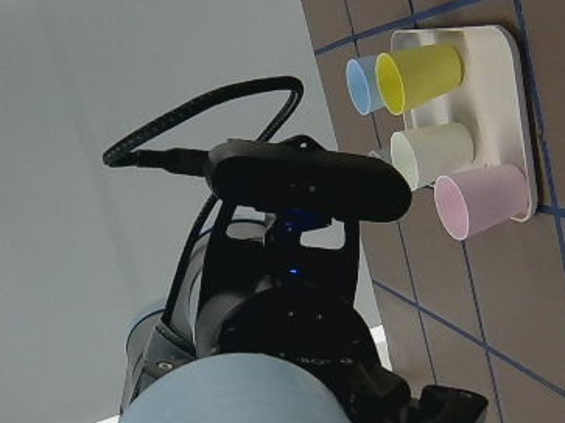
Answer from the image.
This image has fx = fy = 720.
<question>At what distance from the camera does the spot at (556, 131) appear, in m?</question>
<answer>Maybe 0.745 metres.</answer>
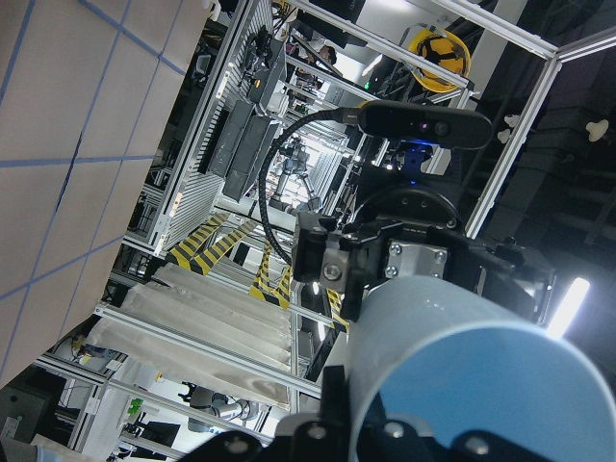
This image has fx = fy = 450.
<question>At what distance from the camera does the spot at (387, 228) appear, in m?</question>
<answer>Maybe 0.243 metres.</answer>
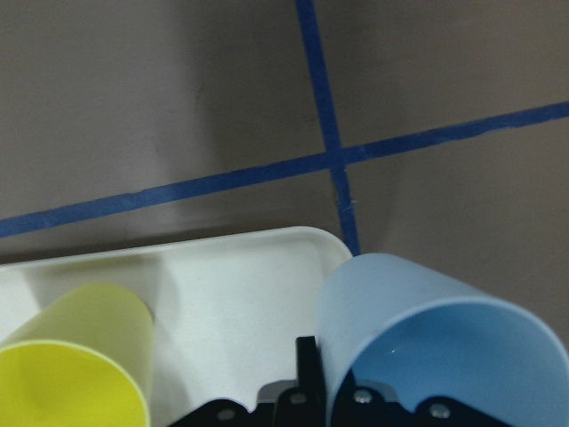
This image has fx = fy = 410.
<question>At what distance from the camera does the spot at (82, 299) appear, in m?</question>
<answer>Maybe 0.209 metres.</answer>
